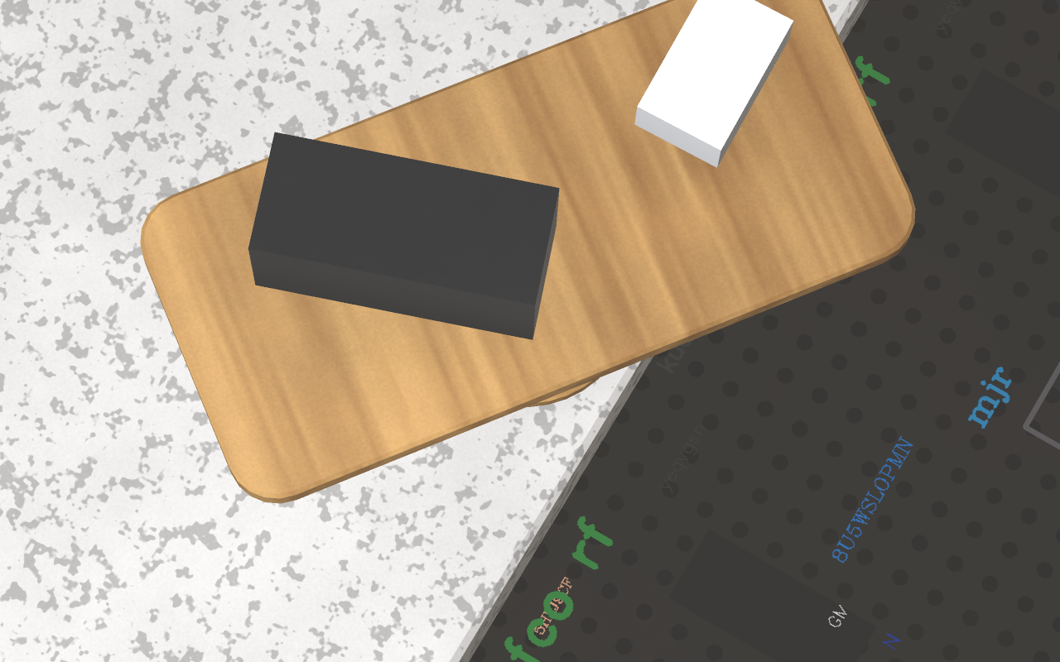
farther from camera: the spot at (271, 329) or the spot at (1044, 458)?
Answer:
the spot at (1044, 458)
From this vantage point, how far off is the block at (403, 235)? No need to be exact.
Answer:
965mm
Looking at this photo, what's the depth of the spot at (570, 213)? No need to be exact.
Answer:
1003mm
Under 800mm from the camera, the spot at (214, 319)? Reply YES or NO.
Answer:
NO
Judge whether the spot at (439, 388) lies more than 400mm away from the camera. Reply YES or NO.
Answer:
YES
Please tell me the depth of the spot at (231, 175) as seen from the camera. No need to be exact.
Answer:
1004mm
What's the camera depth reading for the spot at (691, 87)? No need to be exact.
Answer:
996mm
